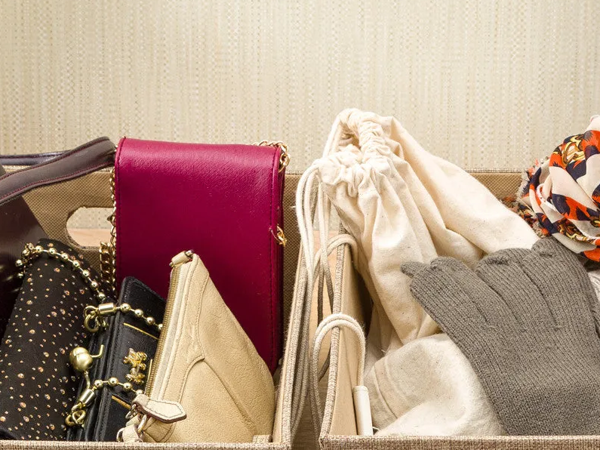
[request] How big is the depth gap between the spot at (83, 5) and the cream drawstring cloth bag seen at (377, 241)? Reply in plain English.
[reply] From the viewpoint, the spot at (83, 5) is farther than the cream drawstring cloth bag seen at (377, 241) by approximately 22.1 centimeters.
[request] Tell me the distance from the viewpoint to the beige suede wallet. Reply in plain English.
[reply] The beige suede wallet appears at a camera distance of 87.9 centimeters.
[request] The spot at (499, 121) vs the gray knit glove seen at (552, 351): is the first one nearer the camera? Reply YES or NO.
[reply] NO
[request] The spot at (116, 100) is how far from the camera? Reply in plain English.
[reply] From the viewpoint of this photo, the spot at (116, 100) is 122.8 centimeters away.
[request] The spot at (509, 30) is less than 60 centimeters from camera, true? Reply YES or NO.
[reply] NO
[request] Between the gray knit glove seen at (552, 351) and the beige suede wallet seen at (201, 371), what's the distance? Reply in plain English.
[reply] Measured in 3D, the distance from the gray knit glove seen at (552, 351) to the beige suede wallet seen at (201, 371) is 21.4 centimeters.
